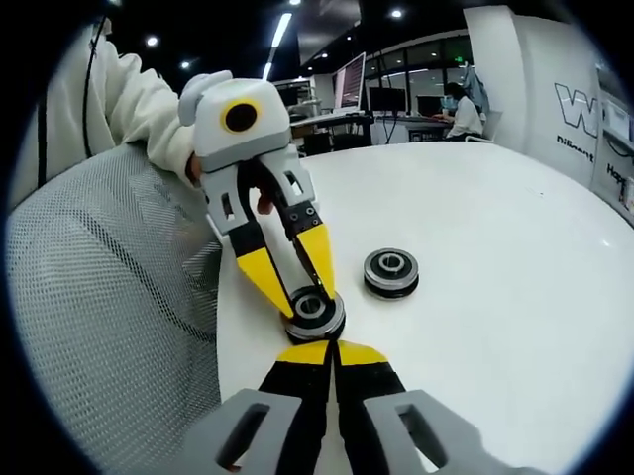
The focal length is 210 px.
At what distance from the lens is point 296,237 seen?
13.4cm

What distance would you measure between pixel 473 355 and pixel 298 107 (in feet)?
14.032

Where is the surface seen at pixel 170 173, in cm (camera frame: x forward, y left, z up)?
(22.6, 21.8, 9.9)

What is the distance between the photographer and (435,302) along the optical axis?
0.450 ft

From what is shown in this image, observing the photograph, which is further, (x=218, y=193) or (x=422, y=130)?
(x=422, y=130)

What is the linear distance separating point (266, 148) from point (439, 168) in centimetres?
38.8

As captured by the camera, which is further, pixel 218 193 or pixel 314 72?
pixel 314 72

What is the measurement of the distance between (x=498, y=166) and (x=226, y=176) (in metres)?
0.649

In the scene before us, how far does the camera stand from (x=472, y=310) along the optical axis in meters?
0.124

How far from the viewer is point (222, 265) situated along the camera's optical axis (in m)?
0.210

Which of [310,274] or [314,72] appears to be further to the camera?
[314,72]

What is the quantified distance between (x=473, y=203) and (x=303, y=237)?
0.876 feet

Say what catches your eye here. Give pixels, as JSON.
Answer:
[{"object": "ring", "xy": [337, 321]}]

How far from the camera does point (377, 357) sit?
0.084 metres

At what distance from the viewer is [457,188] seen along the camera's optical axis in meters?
0.297

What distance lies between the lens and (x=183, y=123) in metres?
0.116

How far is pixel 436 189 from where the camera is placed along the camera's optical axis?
0.298 metres

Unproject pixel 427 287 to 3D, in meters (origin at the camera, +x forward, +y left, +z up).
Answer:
(0.150, -0.081, -0.035)
